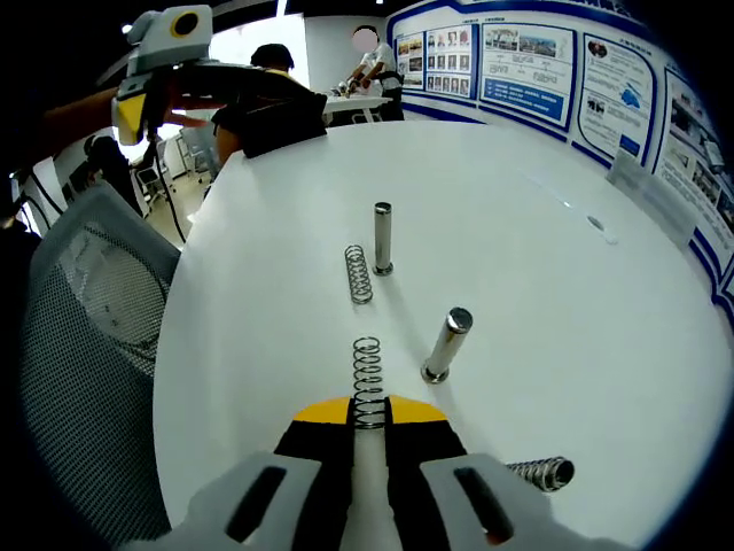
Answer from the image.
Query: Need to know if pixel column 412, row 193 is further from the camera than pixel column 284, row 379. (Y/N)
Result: Y
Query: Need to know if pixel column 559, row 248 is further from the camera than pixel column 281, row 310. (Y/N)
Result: Y
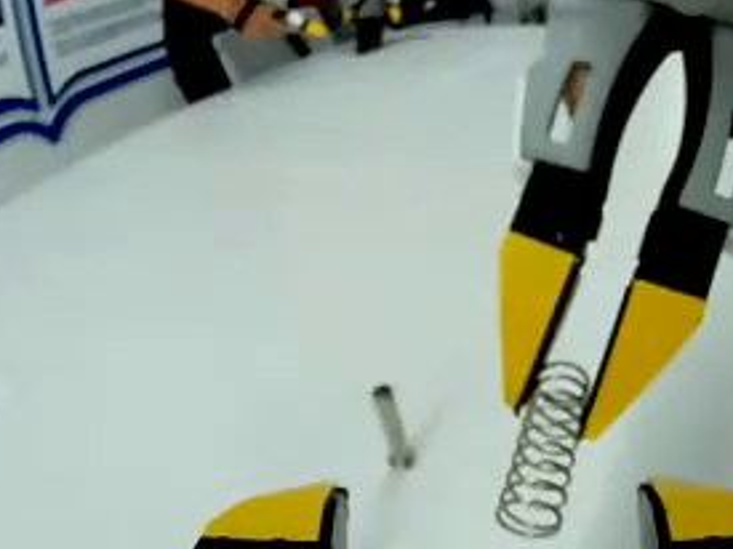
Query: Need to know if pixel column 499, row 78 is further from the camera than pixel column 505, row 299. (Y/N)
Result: Y
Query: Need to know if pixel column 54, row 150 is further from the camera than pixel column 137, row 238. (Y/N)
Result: Y
